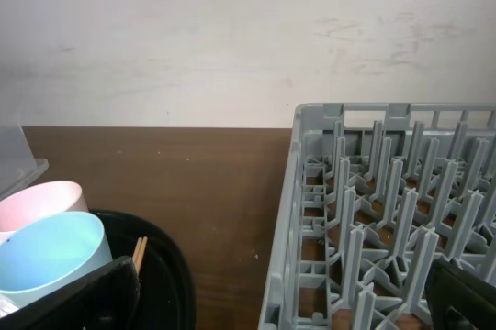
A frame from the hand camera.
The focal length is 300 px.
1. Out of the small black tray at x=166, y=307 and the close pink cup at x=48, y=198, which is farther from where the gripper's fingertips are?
The close pink cup.
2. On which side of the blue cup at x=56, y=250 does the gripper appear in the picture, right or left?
Right.
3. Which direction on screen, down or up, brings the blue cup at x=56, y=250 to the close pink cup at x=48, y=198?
Up.
